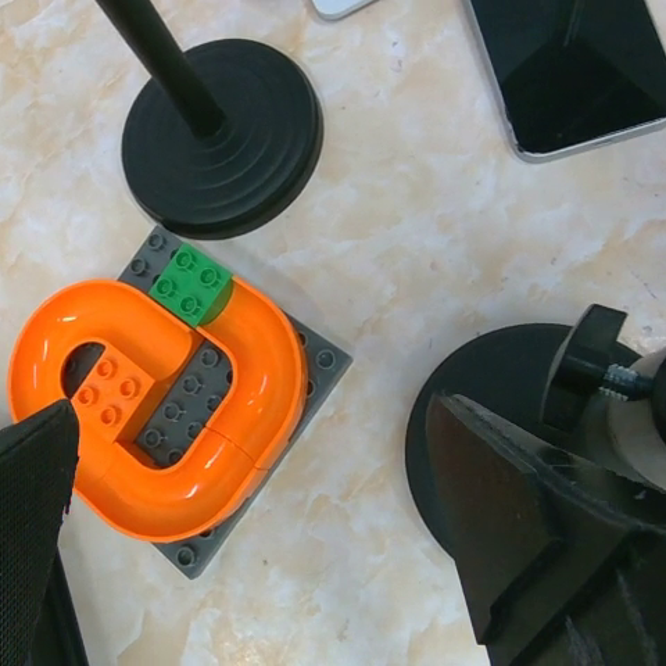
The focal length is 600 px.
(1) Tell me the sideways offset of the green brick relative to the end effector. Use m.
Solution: Left: 0.031 m
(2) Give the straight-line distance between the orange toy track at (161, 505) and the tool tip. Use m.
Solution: Approximately 0.143 m
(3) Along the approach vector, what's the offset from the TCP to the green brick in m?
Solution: Approximately 0.121 m
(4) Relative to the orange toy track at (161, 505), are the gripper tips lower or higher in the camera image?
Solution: Higher
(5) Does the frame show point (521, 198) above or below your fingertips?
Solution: Above
